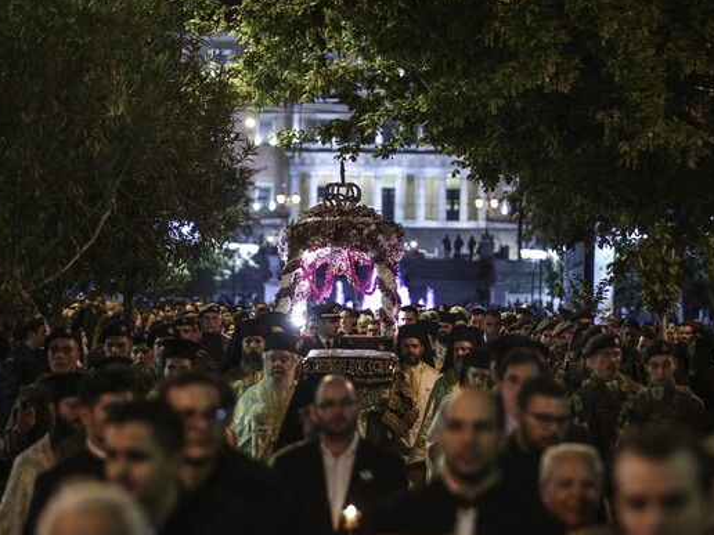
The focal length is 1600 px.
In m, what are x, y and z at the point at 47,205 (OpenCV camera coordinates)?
(-2.31, -0.47, 11.95)

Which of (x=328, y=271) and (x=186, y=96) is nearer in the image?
(x=186, y=96)

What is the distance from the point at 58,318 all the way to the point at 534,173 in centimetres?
610

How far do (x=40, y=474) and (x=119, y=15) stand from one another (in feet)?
22.8

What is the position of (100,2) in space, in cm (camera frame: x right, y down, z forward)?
(-207, -215, 1293)

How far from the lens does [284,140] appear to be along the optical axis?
1076 inches

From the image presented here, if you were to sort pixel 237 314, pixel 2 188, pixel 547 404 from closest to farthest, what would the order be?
pixel 547 404
pixel 2 188
pixel 237 314

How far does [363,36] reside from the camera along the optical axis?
70.0 feet

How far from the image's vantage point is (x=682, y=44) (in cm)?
1654

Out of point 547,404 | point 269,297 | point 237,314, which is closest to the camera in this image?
point 547,404

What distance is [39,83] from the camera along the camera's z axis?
11.7m

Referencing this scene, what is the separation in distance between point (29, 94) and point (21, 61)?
259 millimetres

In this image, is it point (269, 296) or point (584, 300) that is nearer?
point (584, 300)

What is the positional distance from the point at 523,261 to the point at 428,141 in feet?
154

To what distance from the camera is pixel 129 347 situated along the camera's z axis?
1365cm

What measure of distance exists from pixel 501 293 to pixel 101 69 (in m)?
54.5

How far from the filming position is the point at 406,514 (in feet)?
19.9

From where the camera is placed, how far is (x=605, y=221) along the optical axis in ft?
68.3

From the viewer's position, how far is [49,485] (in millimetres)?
6968

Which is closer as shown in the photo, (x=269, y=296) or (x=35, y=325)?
(x=35, y=325)

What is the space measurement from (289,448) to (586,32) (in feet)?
34.3

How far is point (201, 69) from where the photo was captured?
1940 cm

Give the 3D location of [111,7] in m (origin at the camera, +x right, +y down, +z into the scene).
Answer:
(-2.05, -2.17, 13.34)
